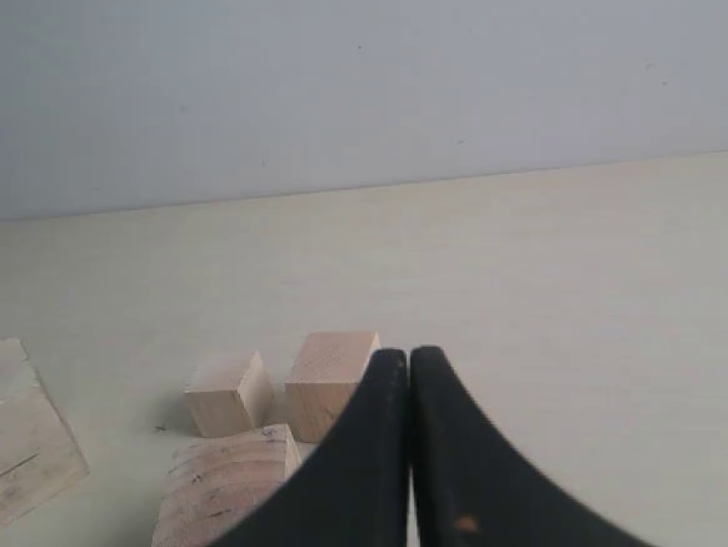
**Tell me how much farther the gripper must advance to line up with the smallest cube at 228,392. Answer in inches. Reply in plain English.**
The axial distance from the jaws to the smallest cube at 228,392 is 8.9 in.

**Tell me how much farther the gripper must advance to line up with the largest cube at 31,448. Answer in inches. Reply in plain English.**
The axial distance from the jaws to the largest cube at 31,448 is 7.7 in.

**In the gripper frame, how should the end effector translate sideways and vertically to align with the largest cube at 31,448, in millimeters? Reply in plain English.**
Aligning the claw with the largest cube at 31,448 in the gripper frame takes 214 mm left and 178 mm down.

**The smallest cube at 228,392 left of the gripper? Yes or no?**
yes

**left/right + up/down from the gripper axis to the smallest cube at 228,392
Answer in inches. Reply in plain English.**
The in-plane displacement from the gripper axis to the smallest cube at 228,392 amounts to 4.2 in left and 6.4 in down.

